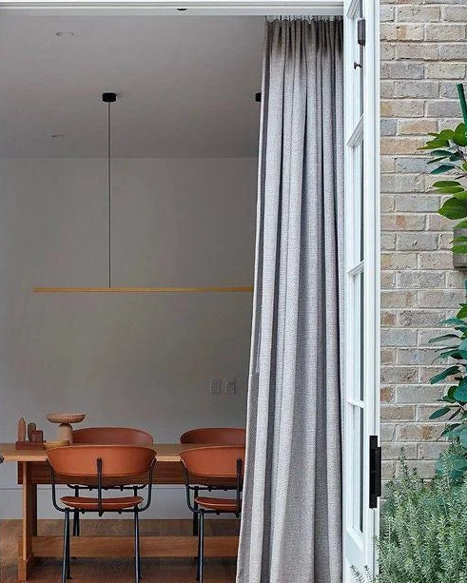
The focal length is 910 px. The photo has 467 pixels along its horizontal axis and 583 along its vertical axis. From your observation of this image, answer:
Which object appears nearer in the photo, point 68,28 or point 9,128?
point 68,28

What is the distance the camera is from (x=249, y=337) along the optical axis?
23.7 feet

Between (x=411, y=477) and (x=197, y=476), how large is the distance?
6.79 feet

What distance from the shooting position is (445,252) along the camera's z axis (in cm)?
328

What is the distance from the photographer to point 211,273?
7.32 meters

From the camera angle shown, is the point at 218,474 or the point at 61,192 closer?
the point at 218,474

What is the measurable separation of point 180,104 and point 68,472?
7.76ft

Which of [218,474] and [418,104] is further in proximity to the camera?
[218,474]

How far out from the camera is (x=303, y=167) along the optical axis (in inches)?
155

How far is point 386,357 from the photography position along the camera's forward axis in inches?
128

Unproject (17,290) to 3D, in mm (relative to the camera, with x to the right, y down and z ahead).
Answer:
(-1718, -7, 7253)

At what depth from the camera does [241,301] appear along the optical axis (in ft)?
24.1

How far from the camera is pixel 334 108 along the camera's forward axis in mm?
3911

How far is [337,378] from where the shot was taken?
381cm

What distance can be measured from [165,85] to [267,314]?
2034 mm

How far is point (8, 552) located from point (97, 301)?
7.34 ft

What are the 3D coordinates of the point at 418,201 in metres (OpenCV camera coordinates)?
(0.67, -0.33, 3.30)

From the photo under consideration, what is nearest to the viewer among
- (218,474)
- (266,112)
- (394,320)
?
(394,320)

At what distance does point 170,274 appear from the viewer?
288 inches

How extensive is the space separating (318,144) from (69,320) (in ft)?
12.7

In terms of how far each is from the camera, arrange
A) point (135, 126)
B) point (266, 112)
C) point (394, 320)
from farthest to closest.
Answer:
point (135, 126)
point (266, 112)
point (394, 320)

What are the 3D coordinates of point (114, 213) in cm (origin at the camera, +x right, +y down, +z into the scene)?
(-95, -62, 731)

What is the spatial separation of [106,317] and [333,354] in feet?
12.4
